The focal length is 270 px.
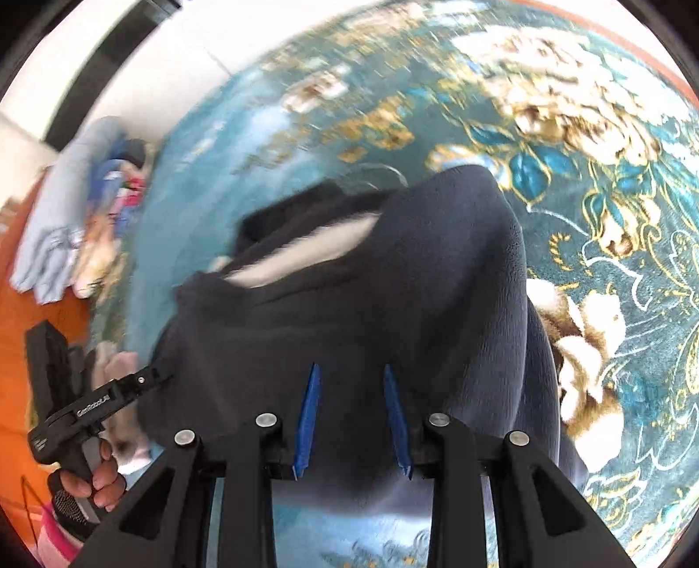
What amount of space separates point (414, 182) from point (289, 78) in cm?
54.2

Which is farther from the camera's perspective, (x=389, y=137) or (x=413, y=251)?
(x=389, y=137)

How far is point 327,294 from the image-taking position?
17.1cm

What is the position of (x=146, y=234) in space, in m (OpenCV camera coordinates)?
(-0.549, -0.143, 0.572)

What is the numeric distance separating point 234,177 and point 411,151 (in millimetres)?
313

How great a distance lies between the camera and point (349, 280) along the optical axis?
0.552 ft

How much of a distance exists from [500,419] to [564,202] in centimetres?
18.3

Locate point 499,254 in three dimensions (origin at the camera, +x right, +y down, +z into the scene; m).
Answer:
(0.081, -0.017, 0.129)

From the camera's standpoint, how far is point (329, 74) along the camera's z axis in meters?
0.43

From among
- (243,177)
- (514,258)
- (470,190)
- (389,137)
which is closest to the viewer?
(514,258)

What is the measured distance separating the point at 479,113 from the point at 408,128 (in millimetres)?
88

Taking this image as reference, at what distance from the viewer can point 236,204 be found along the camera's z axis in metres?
0.38

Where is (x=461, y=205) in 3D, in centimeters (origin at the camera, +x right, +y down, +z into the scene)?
(6.7, -4.8, 14.7)

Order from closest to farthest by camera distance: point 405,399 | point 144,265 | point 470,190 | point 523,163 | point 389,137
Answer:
point 405,399
point 470,190
point 523,163
point 389,137
point 144,265

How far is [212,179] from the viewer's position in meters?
0.46

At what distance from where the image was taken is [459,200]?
14.8cm

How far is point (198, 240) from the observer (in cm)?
39.7

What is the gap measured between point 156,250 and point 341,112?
477 mm

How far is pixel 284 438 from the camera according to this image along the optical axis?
0.234ft

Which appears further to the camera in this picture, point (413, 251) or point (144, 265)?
point (144, 265)

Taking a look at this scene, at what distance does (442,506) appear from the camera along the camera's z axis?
0.143ft
